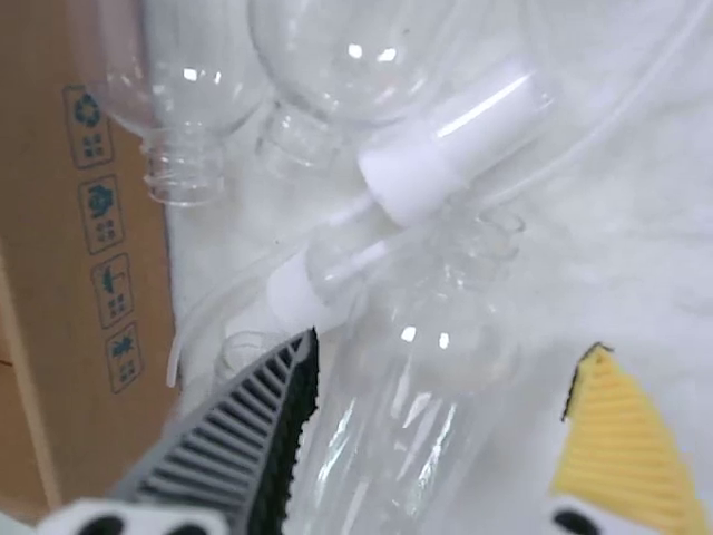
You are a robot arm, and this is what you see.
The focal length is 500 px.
Question: What's the range from the camera to the surface at column 70, row 80? Report lengths in millimeters.
Answer: 121 mm.

Question: How far from the box wall at pixel column 66, row 279 is the surface at column 163, row 94? Report lengths in millimeters.
Answer: I'd say 57 mm.

Question: Let me check the distance from the surface at column 70, row 80 to the surface at column 450, row 373. Report lengths in millimeters.
Answer: Around 126 mm, point to point.

Question: Given the surface at column 549, row 460 and the box wall at pixel column 66, row 279, return the one closer to the camera.
Answer: Closer: the box wall at pixel column 66, row 279

Question: For this photo, is the surface at column 450, row 373 or the surface at column 521, row 25 closer to the camera?
Answer: The surface at column 521, row 25 is the nearer one.

Question: Give me the range from the camera to the surface at column 163, row 94. Report lengths in millimeters.
Answer: Around 142 mm.

Question: Are the camera and the surface at column 397, row 385 separated by more than 300 mm?
Answer: no

Question: In this picture, how far from the camera is the surface at column 261, row 139? Report lengths in millimeters.
Answer: It's about 142 mm away.

